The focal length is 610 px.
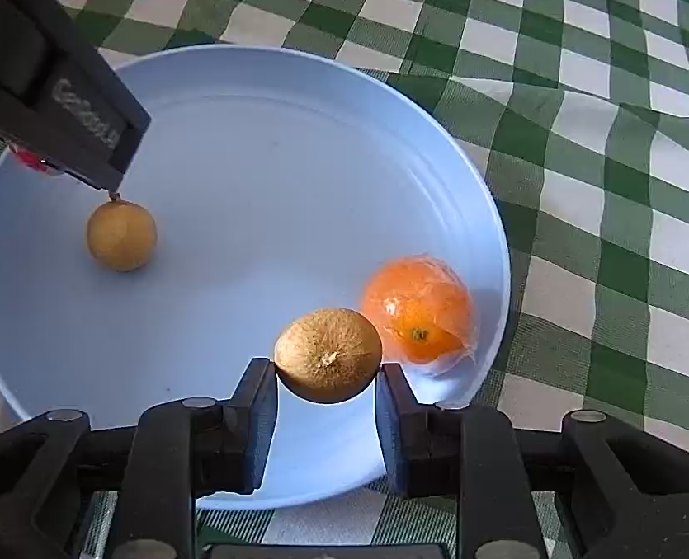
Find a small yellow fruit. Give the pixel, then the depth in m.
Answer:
(120, 237), 0.209 m

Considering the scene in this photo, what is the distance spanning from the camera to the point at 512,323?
0.238 metres

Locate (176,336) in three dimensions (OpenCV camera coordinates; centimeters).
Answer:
(-5.9, 2.1, 21.2)

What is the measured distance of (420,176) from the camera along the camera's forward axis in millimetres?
254

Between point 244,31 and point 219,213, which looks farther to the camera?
point 244,31

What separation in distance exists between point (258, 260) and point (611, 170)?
18.7 cm

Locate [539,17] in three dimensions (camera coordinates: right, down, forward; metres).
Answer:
(0.126, -0.165, 0.355)

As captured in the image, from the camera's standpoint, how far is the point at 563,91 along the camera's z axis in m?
0.306

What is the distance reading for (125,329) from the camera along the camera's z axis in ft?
0.688

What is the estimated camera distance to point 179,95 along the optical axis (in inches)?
10.11

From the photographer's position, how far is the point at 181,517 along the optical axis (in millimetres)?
67

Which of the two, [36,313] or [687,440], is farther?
[687,440]

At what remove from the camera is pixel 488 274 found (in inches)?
8.77

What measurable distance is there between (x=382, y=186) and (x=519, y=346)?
86 millimetres

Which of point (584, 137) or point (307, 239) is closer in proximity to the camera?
point (307, 239)

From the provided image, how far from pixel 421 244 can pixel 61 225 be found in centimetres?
14.1

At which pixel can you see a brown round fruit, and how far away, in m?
[329, 366], 0.137 m

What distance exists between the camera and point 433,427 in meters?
0.101

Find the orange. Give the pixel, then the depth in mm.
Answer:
(420, 311), 197 mm

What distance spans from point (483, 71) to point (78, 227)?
227 mm
